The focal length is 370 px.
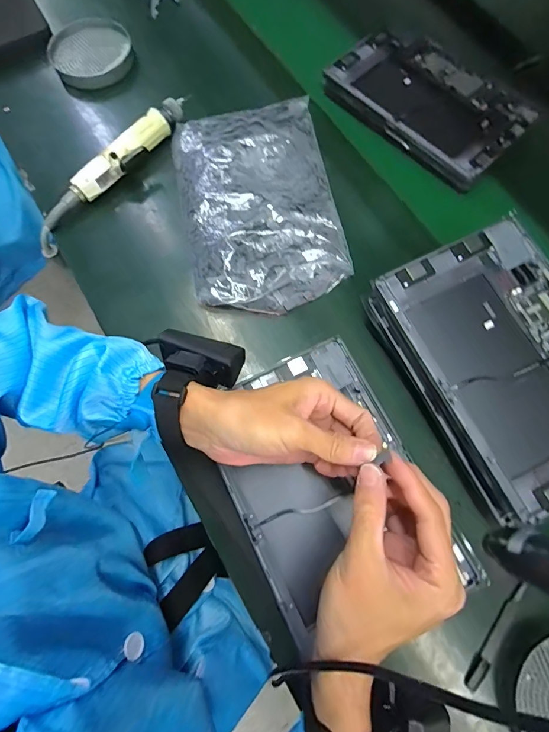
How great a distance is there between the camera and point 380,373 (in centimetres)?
42.0

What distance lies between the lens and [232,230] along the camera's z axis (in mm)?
429

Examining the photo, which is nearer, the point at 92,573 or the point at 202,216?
the point at 92,573

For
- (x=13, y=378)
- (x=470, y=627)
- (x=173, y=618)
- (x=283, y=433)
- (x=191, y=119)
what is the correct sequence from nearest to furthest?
(x=283, y=433) < (x=13, y=378) < (x=470, y=627) < (x=173, y=618) < (x=191, y=119)

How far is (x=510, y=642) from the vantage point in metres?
0.332

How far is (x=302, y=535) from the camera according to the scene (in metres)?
0.343

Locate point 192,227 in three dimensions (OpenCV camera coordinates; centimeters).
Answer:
(-9.7, -16.4, 44.3)

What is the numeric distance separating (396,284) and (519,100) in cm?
37.0

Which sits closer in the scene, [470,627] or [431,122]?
[470,627]

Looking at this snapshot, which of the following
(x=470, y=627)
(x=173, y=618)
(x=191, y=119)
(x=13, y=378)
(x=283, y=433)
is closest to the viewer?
(x=283, y=433)

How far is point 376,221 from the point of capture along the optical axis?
1.581ft

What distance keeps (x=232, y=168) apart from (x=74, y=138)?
0.241 m

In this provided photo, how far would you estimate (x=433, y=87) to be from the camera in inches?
20.20

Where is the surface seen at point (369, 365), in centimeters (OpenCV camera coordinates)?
(10.8, -0.1, 42.3)

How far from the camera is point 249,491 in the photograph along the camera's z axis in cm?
35.3

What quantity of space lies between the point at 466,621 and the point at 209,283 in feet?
1.393

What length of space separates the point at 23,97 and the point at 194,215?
347 mm

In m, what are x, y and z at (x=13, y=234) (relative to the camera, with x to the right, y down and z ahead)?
(-0.439, -0.221, 0.627)

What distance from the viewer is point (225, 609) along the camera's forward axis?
0.470 m

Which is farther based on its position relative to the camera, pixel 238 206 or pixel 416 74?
pixel 416 74

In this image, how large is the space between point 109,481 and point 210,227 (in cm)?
38.5

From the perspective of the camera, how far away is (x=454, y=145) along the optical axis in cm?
48.7

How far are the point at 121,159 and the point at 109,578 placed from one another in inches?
17.87
